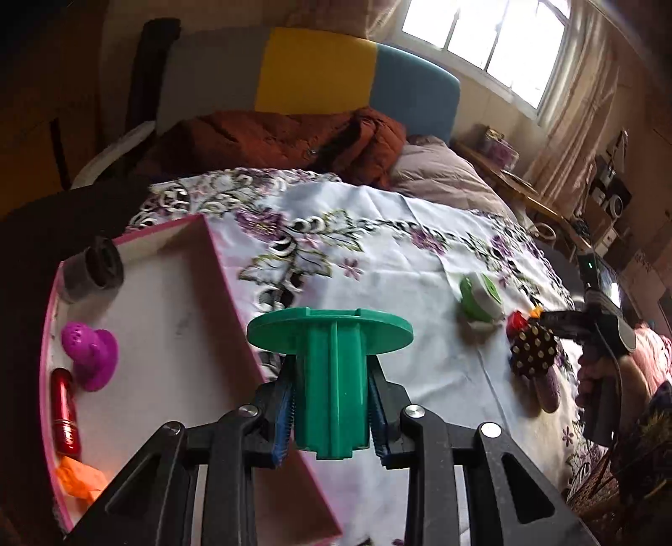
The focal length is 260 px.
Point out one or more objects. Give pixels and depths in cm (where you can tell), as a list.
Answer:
- black roll (95,269)
- pink-rimmed tray (214,263): 21.7 cm
- orange scrap (80,479)
- red tube (65,412)
- green spool (330,370): 8.9 cm

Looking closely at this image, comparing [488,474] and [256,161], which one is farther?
[256,161]

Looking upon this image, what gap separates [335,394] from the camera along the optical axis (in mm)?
85

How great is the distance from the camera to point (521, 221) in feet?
2.979

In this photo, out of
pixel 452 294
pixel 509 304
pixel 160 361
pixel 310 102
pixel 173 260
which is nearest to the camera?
pixel 160 361

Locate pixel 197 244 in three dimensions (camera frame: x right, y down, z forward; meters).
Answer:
(-0.140, -0.052, 0.244)

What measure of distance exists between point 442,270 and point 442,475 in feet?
0.997

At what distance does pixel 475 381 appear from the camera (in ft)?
0.722

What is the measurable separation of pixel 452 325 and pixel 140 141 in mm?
994

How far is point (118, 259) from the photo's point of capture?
196mm

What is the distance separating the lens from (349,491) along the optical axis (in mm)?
137

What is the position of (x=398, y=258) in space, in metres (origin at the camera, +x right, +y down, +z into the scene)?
(0.086, -0.043, 0.313)

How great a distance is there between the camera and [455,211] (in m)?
0.460

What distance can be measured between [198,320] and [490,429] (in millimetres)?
210

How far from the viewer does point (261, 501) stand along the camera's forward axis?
0.122 metres

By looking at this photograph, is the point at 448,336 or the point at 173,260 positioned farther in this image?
the point at 448,336

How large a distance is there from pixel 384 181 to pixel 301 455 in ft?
2.030

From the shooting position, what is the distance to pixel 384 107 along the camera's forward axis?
726mm
